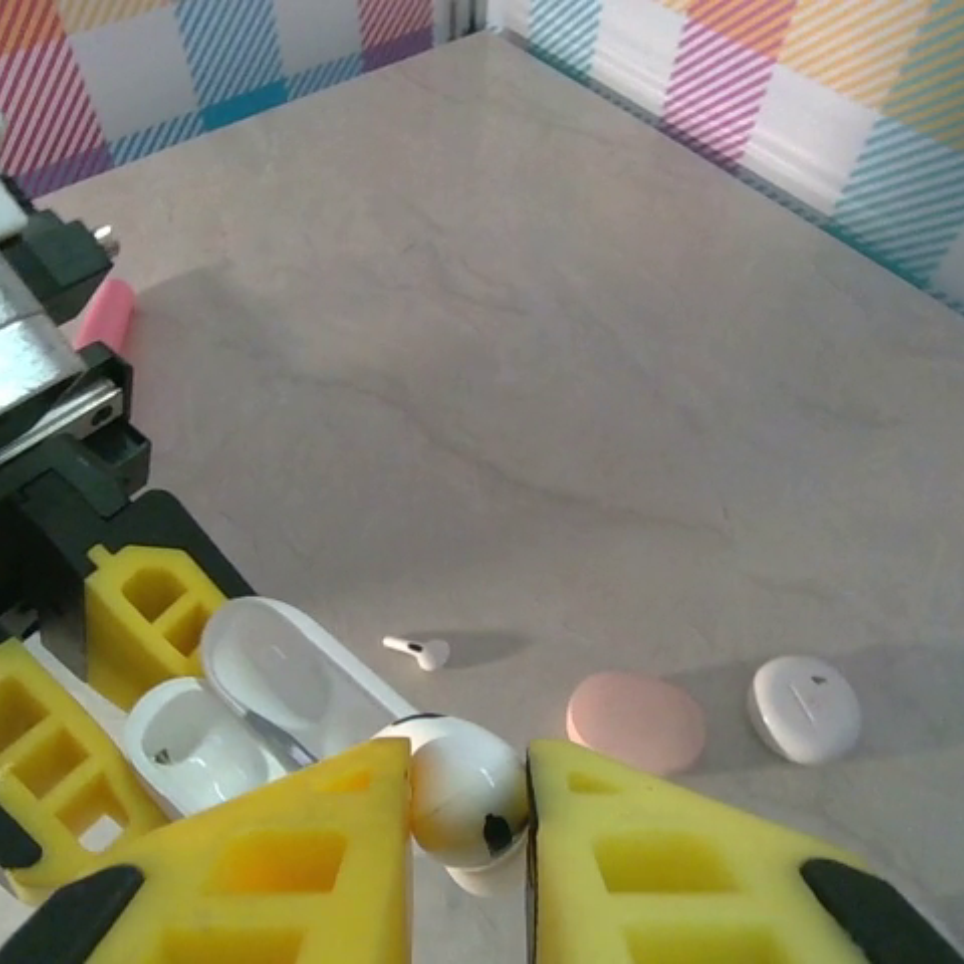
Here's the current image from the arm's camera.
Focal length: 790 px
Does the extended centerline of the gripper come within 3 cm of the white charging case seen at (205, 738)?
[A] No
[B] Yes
A
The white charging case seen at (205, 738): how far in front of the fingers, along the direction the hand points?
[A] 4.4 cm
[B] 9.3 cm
A
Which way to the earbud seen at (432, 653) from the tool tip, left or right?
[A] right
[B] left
B
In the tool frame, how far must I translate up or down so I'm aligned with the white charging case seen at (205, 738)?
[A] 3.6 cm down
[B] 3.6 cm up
A
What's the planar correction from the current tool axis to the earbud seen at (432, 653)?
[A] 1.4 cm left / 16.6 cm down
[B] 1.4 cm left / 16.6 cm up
A
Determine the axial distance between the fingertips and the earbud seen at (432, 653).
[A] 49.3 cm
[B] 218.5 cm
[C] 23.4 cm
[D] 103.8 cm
C
